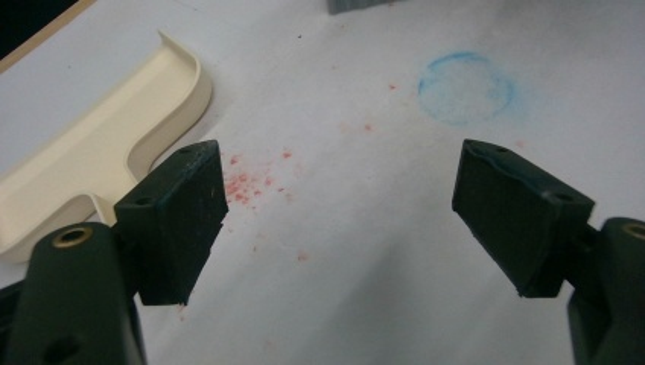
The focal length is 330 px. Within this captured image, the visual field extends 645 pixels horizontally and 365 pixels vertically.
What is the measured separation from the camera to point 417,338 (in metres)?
0.122

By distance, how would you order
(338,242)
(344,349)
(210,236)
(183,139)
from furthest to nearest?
(183,139) → (338,242) → (344,349) → (210,236)

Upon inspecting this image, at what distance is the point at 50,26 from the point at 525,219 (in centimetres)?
52.6

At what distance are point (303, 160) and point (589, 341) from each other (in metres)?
0.134

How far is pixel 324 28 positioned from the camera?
222 millimetres

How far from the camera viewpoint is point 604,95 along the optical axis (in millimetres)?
146

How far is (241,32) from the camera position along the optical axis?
0.247m

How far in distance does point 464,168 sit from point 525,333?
66mm

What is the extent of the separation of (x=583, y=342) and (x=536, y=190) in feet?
0.101

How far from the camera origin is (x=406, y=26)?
0.201 meters

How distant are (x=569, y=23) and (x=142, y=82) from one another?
0.909 feet

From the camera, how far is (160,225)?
0.073 meters

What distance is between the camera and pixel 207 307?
0.150 metres

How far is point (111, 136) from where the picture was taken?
23.0cm

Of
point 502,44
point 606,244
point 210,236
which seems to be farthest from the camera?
point 502,44

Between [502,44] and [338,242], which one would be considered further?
[502,44]

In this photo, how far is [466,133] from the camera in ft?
0.512

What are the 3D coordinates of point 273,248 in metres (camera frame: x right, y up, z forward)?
(-0.023, -0.031, 0.155)

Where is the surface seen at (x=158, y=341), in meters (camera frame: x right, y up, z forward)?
(-0.074, -0.073, 0.149)

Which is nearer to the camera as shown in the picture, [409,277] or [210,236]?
[210,236]

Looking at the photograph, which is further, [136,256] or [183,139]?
[183,139]

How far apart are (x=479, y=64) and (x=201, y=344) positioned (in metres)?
0.192

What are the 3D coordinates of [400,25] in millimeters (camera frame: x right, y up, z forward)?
(49, 97, 203)
